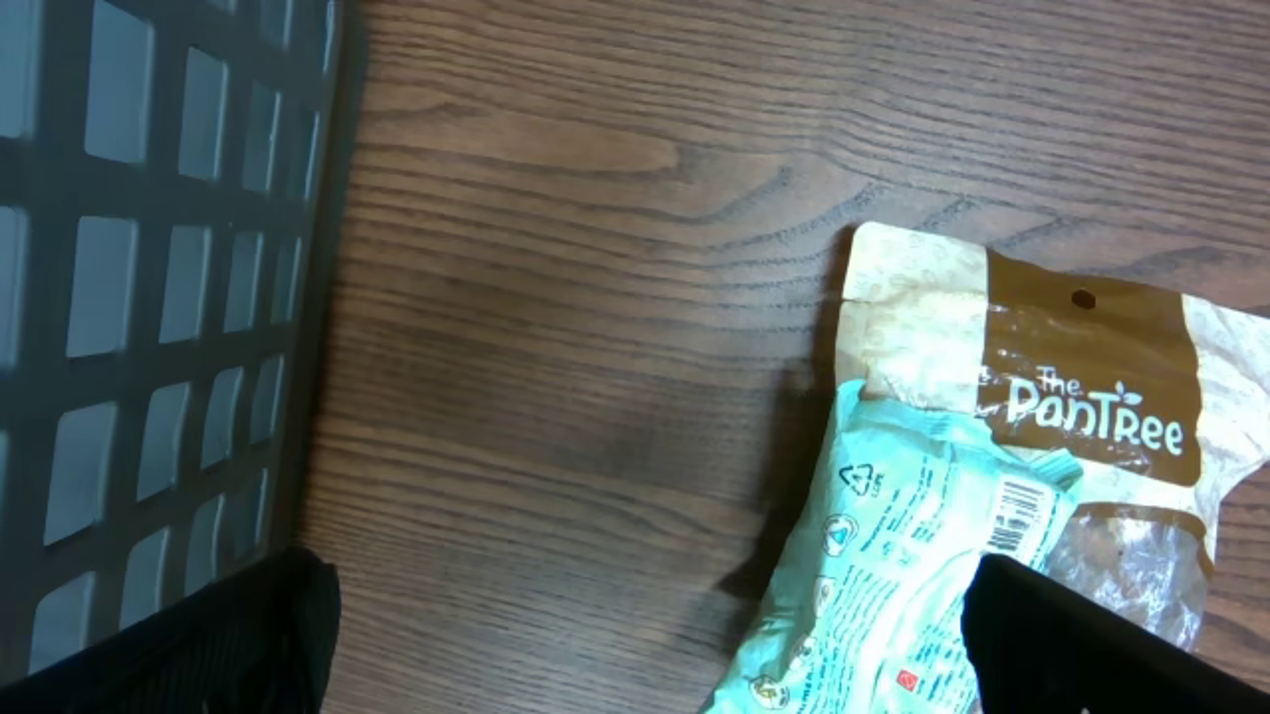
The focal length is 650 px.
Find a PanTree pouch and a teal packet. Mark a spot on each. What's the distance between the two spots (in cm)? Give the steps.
PanTree pouch: at (1104, 367), depth ≈ 19.5 cm
Teal packet: at (923, 498), depth ≈ 18.0 cm
Offset across the image ≈ 7.3 cm
Depth offset = 19.5 − 18.0 = 1.5 cm
Total distance = √(offset across the image² + depth offset²) = √(7.3² + 1.5²) = 7.5 cm
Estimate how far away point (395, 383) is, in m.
0.242
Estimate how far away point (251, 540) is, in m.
0.205
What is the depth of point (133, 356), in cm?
13.1
